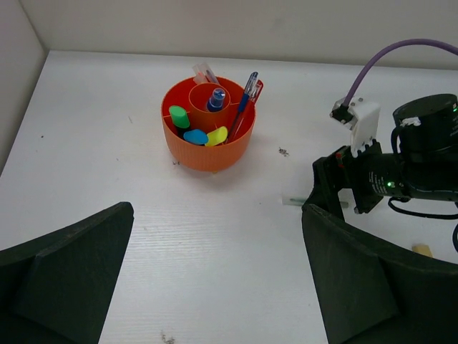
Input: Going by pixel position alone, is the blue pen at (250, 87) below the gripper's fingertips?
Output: no
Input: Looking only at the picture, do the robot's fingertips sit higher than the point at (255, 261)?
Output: yes
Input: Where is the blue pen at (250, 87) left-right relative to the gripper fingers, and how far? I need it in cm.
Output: right by 4.3 centimetres
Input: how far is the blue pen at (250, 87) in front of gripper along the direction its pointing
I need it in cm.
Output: 30.3 centimetres
